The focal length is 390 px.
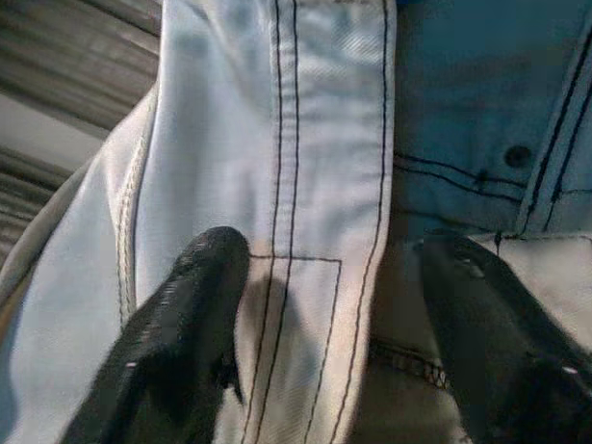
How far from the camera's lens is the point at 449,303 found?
0.08 meters

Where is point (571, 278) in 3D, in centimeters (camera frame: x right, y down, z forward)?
(6.7, 1.4, 9.2)

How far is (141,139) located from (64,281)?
5.5 cm

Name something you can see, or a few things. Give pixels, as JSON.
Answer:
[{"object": "stitched band", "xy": [320, 210]}]

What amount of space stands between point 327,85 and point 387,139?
0.02 metres

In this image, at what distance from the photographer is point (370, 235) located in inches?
3.77

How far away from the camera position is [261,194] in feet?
0.38

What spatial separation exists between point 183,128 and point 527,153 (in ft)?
0.34

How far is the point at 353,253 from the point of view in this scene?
97mm

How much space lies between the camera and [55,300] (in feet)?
0.41

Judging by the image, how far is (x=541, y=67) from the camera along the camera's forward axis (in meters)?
0.10

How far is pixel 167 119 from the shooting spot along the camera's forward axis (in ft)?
0.40

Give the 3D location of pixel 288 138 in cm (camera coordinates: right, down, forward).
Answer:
(-0.2, -2.4, 10.9)

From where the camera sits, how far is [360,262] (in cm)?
9.5

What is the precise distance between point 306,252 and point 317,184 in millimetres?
19
